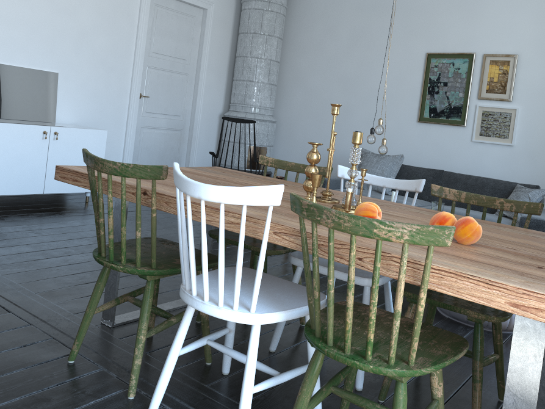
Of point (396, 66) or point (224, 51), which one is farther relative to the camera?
point (224, 51)

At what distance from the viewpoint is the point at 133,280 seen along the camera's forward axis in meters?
3.22

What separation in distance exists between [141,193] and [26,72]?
3796 millimetres

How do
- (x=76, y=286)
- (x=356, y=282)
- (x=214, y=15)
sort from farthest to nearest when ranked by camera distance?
(x=214, y=15)
(x=76, y=286)
(x=356, y=282)

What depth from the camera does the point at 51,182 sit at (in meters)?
4.92

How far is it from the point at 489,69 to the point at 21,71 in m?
4.80

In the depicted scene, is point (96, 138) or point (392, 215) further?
point (96, 138)

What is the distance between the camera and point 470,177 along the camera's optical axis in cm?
555

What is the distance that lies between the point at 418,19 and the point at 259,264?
5392 millimetres

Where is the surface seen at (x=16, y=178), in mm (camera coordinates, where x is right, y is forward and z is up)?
(-2204, 4651, 226)

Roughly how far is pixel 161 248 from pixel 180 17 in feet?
16.2

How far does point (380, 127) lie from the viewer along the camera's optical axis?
421 centimetres

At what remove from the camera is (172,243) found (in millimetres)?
2355

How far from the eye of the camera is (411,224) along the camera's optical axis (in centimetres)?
128

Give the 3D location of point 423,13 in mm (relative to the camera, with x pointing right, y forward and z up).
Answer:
(1781, 6083, 2240)

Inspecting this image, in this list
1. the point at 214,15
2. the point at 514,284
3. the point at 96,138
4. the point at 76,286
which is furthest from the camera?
the point at 214,15

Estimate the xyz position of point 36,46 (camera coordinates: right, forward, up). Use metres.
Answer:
(-2.28, 5.08, 1.53)

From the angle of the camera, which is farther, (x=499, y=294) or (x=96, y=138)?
(x=96, y=138)

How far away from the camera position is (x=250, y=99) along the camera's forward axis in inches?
274

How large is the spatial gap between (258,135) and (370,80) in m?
1.61

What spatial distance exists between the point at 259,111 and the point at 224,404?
17.6 feet

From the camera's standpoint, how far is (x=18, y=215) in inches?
175

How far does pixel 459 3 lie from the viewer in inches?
229
